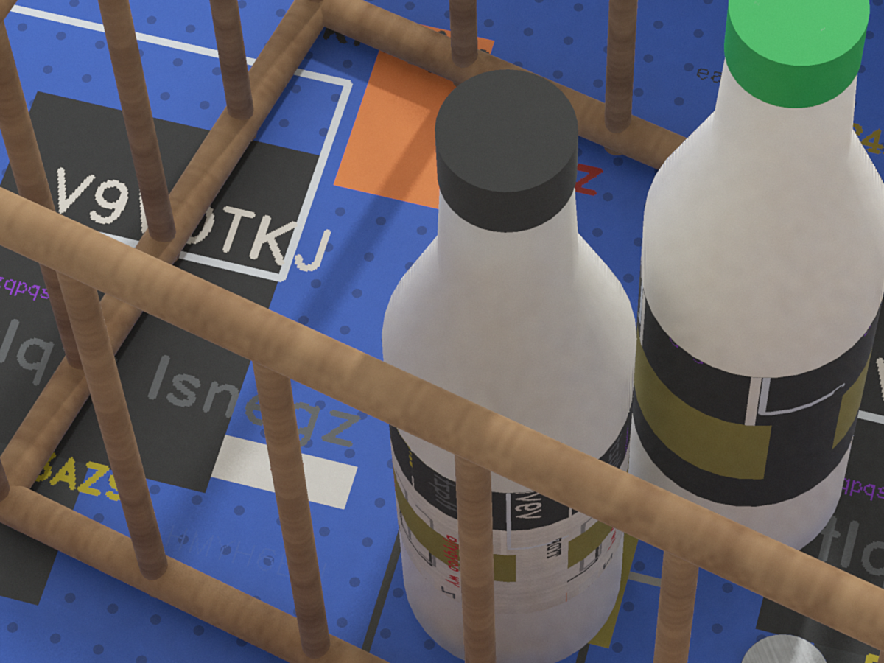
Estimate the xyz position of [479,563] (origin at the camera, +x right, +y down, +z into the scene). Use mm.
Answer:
(9, 53, 714)

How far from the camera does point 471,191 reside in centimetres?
64.5

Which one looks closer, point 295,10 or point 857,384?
point 857,384

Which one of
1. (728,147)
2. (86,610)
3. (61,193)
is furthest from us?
(61,193)

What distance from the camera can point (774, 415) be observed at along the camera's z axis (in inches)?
30.23

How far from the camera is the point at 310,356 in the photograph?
0.664 m

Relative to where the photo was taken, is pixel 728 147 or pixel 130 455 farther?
pixel 130 455

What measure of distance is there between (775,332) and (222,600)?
18.8 centimetres

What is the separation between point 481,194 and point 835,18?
86 millimetres

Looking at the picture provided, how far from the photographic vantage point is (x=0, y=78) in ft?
2.412

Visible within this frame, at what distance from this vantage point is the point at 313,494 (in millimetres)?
865

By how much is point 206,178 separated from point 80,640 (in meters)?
0.142

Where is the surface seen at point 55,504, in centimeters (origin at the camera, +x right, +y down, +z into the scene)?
(-10.6, 4.8, 85.2)

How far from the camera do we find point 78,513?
0.852m

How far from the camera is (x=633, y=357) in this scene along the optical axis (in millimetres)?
726

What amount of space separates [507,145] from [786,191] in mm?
83

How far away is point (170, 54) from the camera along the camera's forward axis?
934mm
